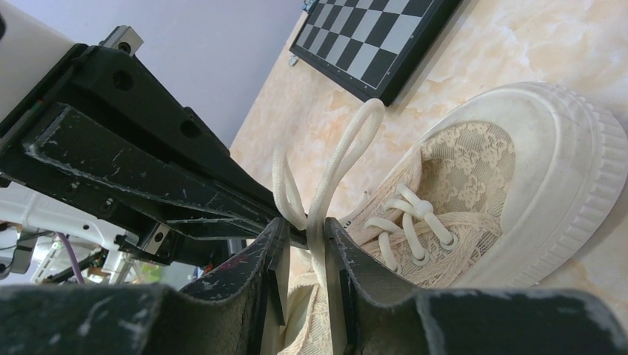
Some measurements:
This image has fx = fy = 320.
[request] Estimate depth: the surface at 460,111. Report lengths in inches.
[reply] Maybe 6.9 inches.
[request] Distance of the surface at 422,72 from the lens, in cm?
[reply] The surface at 422,72 sits about 28.6 centimetres away.
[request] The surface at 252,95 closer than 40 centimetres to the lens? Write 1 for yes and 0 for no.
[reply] 0
